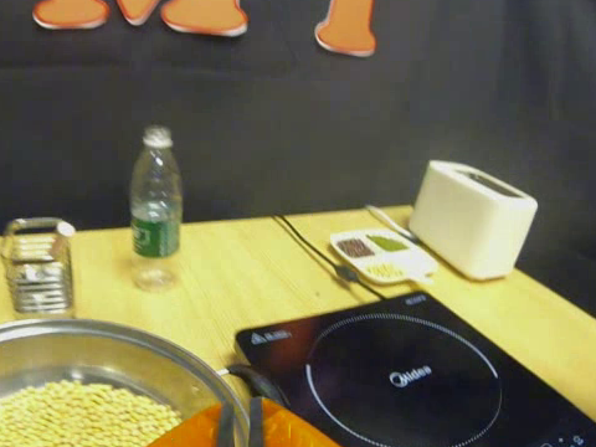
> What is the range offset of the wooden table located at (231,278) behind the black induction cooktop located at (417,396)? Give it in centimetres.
21.5 centimetres
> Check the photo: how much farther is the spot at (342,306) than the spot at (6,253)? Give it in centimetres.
18.1 centimetres
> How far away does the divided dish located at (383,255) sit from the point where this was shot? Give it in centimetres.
60.3 centimetres
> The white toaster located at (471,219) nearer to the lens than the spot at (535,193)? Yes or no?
yes
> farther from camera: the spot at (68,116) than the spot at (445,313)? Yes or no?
yes
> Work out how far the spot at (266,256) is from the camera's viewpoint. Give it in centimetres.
59.7 centimetres
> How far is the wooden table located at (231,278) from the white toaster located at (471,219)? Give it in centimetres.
38.9 centimetres
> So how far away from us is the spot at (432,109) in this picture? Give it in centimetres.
89.2 centimetres
